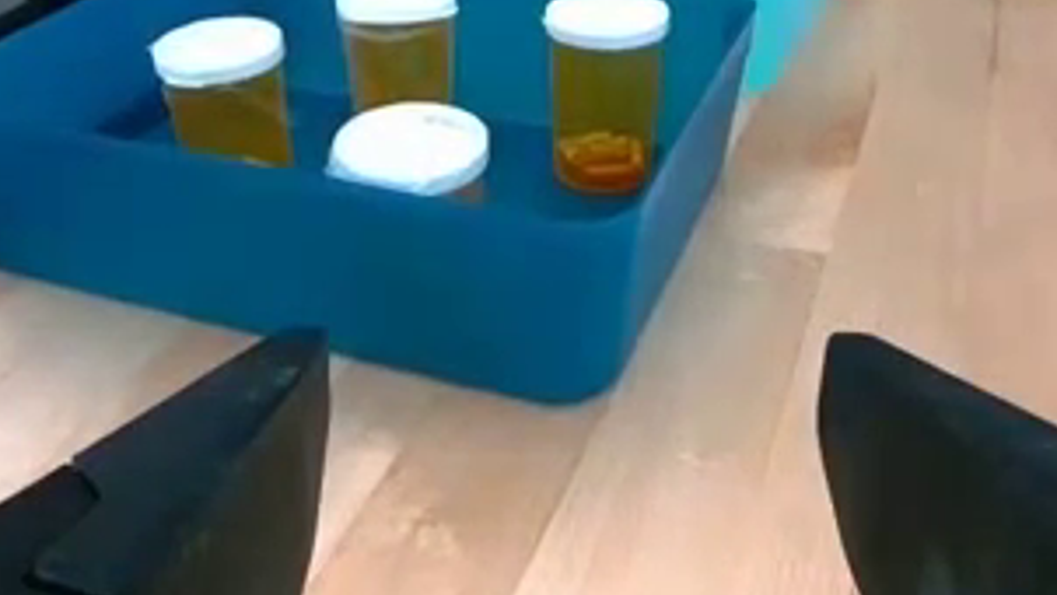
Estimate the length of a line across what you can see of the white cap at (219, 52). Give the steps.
Actual size ≈ 4.5 cm
Opposite edges: (152, 52), (281, 52)
Apparent size = 281 - 152 = 129 px
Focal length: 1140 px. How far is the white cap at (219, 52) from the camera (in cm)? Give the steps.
Distance from the camera = focal length · actual size / apparent size = 1140 · 4.5 / 129 = 39.8 cm
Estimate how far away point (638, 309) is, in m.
0.34
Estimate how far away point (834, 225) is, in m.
0.41
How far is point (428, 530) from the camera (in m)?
0.29
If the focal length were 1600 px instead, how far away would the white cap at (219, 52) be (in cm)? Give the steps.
Distance from the camera = focal length · actual size / apparent size = 1600 · 4.5 / 129 = 55.8 cm
